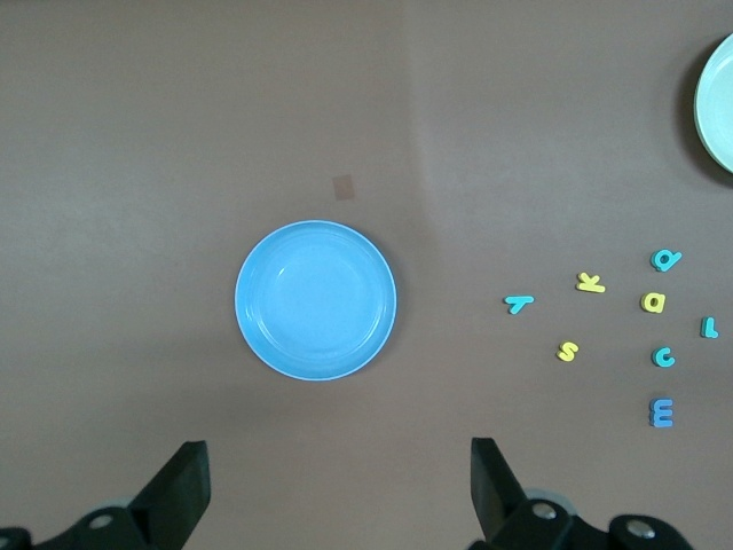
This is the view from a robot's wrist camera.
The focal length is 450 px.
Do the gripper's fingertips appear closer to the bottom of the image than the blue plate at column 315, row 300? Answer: yes
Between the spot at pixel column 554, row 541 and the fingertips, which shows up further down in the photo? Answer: the spot at pixel column 554, row 541
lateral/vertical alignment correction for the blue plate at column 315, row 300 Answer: 60 mm to the left, 1 mm up
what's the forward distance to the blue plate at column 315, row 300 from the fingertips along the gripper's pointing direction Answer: about 401 mm
